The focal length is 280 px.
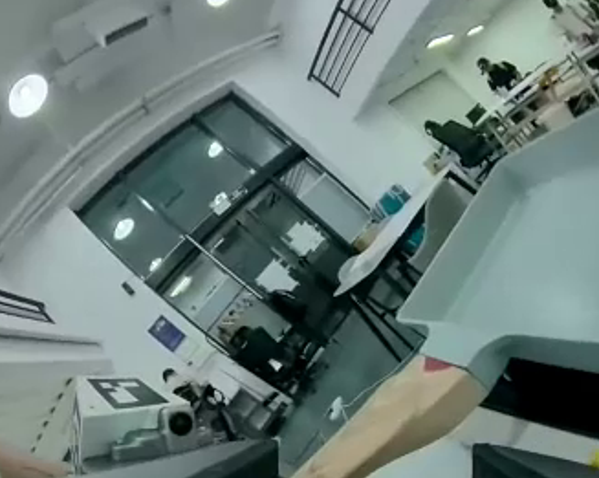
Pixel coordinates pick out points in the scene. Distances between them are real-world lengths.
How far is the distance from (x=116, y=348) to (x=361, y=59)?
582.7 centimetres

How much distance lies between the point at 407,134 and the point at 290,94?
256.1 cm

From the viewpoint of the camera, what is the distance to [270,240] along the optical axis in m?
4.711

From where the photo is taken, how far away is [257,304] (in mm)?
4169

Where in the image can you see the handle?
(358, 467)

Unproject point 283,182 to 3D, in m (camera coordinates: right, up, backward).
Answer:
(-0.305, 1.020, -5.212)

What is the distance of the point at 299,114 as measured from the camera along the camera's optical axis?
541.4 centimetres

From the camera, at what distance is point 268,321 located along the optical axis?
4108 millimetres

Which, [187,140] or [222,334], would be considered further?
[187,140]

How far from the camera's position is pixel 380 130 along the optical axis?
5701 millimetres

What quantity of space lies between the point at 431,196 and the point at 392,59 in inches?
167.58

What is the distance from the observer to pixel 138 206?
4589 millimetres

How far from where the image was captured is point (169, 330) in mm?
3735

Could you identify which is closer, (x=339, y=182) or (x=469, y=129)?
(x=469, y=129)

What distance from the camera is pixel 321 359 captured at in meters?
3.833

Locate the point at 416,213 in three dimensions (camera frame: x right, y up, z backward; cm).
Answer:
(64.4, 16.5, -148.8)

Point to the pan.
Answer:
[566,259]

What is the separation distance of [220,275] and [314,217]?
1.844 metres

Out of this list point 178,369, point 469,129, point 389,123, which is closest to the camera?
point 469,129
